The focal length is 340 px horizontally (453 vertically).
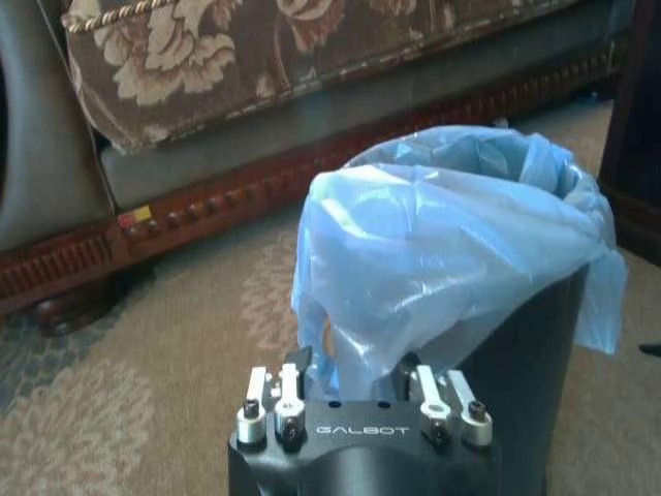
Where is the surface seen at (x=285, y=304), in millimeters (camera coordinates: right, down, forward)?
(-98, 78, 654)

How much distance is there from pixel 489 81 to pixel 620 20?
1.579ft

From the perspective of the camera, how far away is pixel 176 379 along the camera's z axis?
0.557 metres

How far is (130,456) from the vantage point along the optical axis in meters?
0.470

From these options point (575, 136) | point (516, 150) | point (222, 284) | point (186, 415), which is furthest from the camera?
point (575, 136)

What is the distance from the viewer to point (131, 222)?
0.652 metres

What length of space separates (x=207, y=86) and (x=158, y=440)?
42.3 cm

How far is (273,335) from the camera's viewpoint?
23.44 inches

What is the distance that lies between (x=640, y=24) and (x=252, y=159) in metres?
0.701

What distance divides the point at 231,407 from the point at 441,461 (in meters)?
0.451

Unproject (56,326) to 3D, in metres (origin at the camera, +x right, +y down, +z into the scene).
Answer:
(-0.574, 0.116, 0.682)

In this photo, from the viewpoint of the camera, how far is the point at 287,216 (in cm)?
90.4

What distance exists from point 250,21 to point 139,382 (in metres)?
0.496

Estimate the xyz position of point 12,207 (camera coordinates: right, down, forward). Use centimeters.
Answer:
(-55.9, -5.6, 57.8)

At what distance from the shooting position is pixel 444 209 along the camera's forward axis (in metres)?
0.208

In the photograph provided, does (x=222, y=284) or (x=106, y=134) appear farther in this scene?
(x=222, y=284)

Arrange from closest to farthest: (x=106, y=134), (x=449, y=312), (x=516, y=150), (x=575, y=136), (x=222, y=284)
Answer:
(x=449, y=312) < (x=516, y=150) < (x=106, y=134) < (x=222, y=284) < (x=575, y=136)

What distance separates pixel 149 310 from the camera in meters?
0.705

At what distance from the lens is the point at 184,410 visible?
0.510m

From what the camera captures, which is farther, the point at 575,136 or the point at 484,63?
the point at 575,136

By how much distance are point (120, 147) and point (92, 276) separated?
0.712 ft

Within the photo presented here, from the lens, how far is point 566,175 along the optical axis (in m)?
0.274
